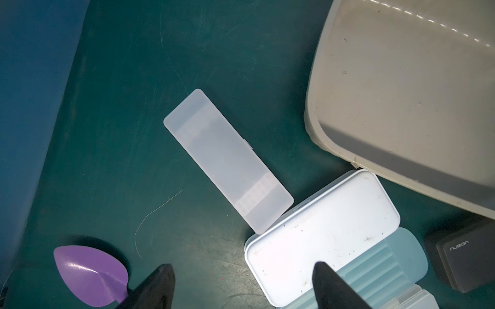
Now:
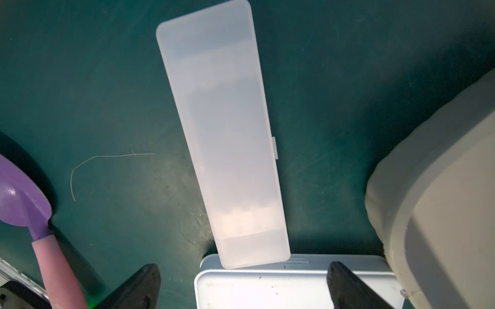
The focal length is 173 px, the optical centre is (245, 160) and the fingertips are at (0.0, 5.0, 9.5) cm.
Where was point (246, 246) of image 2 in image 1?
[265, 211]
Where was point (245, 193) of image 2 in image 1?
[245, 176]
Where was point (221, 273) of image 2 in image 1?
[259, 240]
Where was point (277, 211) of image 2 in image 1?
[268, 176]
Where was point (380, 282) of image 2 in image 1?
[356, 180]
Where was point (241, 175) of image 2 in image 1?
[238, 169]
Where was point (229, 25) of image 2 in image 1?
[195, 102]
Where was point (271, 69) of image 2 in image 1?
[225, 110]
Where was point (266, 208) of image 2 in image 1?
[262, 178]
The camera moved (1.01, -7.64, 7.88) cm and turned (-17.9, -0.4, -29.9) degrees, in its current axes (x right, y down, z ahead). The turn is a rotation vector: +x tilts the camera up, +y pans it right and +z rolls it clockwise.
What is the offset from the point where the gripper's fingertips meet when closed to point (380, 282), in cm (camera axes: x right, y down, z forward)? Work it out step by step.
Same point in image 1: (356, 180)
Lens distortion: small
Without the rotation = (356, 180) rotated by (17.9, 0.4, 29.9) degrees = (343, 180)
Shift in y = 180 - 282 = -102 px
Pixels from centre = 180 - 160 = 20 px
Depth = (focal length * move down - pixels from centre * move ahead) / shift = (173 * (-7.64) - 20 * 7.88) / (-102) = (-1321.72 - 157.6) / (-102) = -1479.32 / (-102) = 14.5 cm
Right of the camera ≈ 11.4 cm
Down from the camera ≈ 9.6 cm
From the fingertips = (right, down, depth) - fingertips = (11.4, 9.6, 14.5) - (0.0, 5.0, 9.5) = (11.4, 4.6, 5.0) cm
Between the fingers? no
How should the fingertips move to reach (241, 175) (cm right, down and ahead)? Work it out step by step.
Same point in image 1: (238, 169)
Lens distortion: small
Without the rotation = (238, 169) rotated by (17.9, 0.4, 29.9) degrees = (249, 112)
Shift in y = 112 - 175 = -63 px
Pixels from centre = 112 - 160 = -48 px
Depth = (focal length * move down - pixels from centre * move ahead) / shift = (173 * (-7.64) - (-48) * 7.88) / (-63) = (-1321.72 - (-378.24)) / (-63) = -943.48 / (-63) = 15.0 cm
Right of the camera = (x - centre x) * depth / focal length = (241 - 245) * 15.0 / 173 = -0.3 cm
Down from the camera = (y - centre y) * depth / focal length = (175 - 160) * 15.0 / 173 = 1.3 cm
From the fingertips = (right, down, depth) - fingertips = (-0.3, 1.3, 15.0) - (0.0, 5.0, 9.5) = (-0.3, -3.7, 5.5) cm
Between the fingers? no
